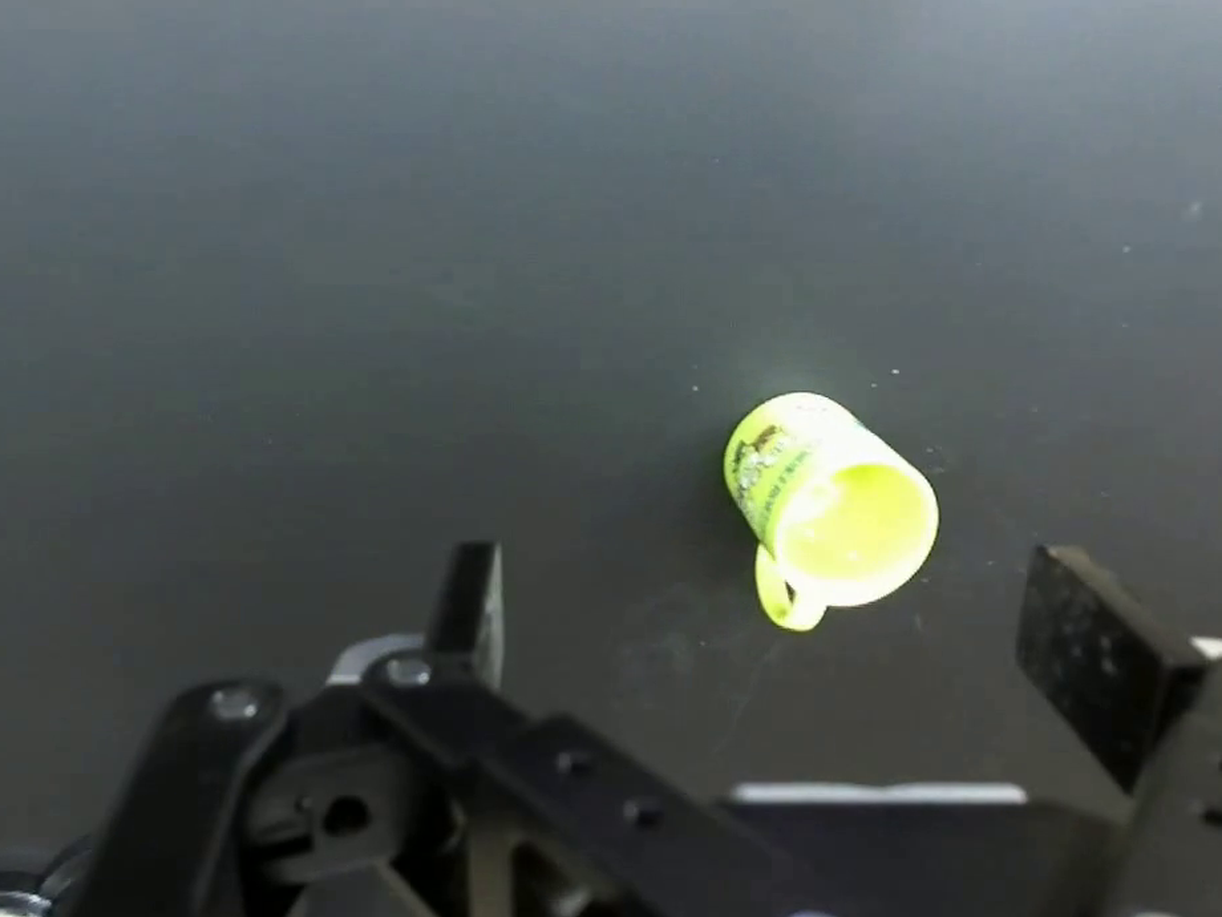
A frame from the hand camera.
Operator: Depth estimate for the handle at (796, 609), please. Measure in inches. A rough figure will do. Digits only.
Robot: 21
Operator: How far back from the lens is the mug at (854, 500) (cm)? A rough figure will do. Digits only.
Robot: 53
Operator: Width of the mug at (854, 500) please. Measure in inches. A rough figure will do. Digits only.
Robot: 3
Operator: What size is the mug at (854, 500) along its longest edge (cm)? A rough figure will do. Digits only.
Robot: 13
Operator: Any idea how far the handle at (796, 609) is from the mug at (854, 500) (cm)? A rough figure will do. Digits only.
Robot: 7
